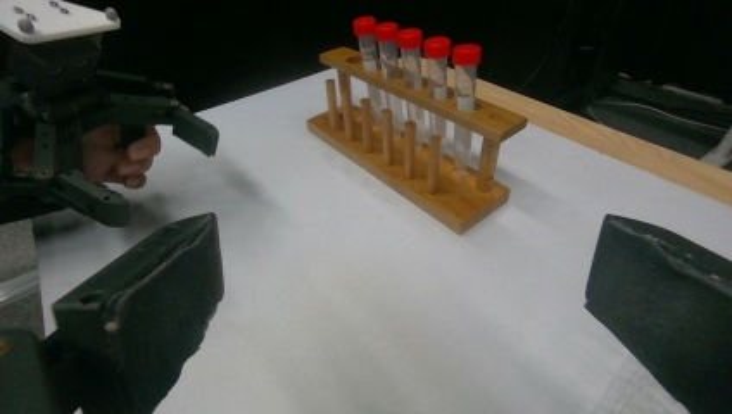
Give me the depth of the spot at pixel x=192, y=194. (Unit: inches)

Approximately 14.9 in.

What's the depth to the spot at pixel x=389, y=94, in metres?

Close to 0.371 m.

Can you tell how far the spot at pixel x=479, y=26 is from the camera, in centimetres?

About 145.8 cm from the camera.

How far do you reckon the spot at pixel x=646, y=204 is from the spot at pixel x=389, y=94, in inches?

They're about 10.1 in apart.

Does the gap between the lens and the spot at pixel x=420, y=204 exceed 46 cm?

no

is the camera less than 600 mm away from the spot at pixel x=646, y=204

yes

